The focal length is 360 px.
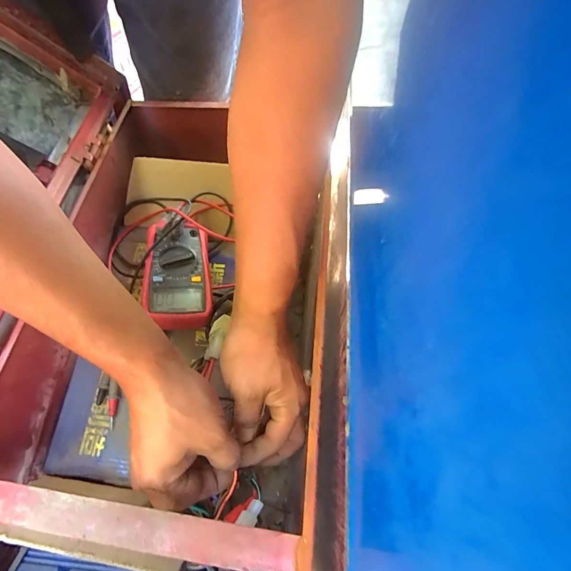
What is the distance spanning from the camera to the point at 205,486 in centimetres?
27.4

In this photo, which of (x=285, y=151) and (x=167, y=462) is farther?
(x=285, y=151)

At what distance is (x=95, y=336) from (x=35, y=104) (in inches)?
14.12

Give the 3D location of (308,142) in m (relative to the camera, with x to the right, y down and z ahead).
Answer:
(0.013, -0.102, 0.279)

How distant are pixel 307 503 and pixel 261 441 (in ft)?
0.287

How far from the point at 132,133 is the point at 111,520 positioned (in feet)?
1.512

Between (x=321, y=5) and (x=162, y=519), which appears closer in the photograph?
(x=162, y=519)

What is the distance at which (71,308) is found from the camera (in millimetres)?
215

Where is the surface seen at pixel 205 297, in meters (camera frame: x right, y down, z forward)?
(-0.091, 0.015, 0.388)

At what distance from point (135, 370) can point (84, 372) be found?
187 millimetres

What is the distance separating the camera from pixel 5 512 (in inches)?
8.21

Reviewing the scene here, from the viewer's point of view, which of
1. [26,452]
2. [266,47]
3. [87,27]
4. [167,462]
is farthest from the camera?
[87,27]

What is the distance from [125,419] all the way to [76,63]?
1.456 ft

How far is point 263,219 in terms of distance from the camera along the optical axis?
29.9cm

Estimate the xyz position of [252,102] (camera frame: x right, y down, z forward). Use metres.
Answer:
(-0.029, -0.138, 0.288)

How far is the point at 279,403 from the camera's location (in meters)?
0.296

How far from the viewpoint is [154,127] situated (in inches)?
19.35

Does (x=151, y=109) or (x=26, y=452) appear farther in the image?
(x=151, y=109)

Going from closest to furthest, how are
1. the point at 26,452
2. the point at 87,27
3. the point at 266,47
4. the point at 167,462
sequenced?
the point at 167,462, the point at 266,47, the point at 26,452, the point at 87,27

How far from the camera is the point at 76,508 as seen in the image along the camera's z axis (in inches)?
8.46

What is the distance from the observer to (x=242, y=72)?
0.954ft

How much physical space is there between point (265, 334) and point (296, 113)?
0.168 metres

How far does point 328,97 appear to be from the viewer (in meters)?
0.273
